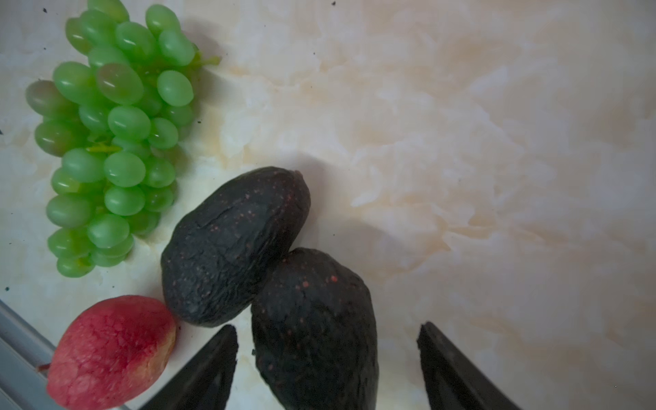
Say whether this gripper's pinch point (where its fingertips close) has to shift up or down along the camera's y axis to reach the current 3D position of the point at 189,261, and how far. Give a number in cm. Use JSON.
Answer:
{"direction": "up", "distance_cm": 2.7}

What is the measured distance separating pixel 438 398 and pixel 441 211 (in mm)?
86

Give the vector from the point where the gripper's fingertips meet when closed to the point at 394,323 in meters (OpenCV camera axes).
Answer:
(0.041, 0.014, 0.041)

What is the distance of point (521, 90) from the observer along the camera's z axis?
13.2 centimetres

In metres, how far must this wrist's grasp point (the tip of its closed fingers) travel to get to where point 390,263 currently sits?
0.062

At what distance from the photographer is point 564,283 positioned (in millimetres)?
122

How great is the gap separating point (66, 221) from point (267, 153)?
0.109m

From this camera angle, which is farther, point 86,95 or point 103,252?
point 103,252

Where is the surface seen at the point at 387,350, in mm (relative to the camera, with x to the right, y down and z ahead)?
(36, 79, 135)

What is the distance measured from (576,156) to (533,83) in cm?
4.4

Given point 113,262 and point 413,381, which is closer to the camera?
point 413,381

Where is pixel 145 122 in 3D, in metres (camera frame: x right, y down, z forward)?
(-0.100, -0.043, 0.128)

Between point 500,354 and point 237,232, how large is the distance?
15.1cm

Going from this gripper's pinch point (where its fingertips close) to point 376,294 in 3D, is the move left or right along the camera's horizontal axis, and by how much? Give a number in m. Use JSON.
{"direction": "right", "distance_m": 0.031}

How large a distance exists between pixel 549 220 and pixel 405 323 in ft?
0.312

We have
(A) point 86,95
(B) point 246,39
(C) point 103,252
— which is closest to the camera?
(A) point 86,95

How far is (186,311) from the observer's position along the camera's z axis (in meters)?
0.104

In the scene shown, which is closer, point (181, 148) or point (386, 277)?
point (386, 277)

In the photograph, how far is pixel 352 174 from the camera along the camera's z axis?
0.145 meters

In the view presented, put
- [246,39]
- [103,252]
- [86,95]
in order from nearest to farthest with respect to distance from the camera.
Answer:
[86,95], [103,252], [246,39]

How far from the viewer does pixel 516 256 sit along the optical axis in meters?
0.127

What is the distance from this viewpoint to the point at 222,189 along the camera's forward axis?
0.111 metres

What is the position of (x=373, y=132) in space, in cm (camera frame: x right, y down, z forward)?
(3.0, -4.3, 14.4)

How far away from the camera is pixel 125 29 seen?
12.4cm

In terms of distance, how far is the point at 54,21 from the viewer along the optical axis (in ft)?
0.642

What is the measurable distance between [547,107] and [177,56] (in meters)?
0.216

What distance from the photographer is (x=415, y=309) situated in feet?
0.439
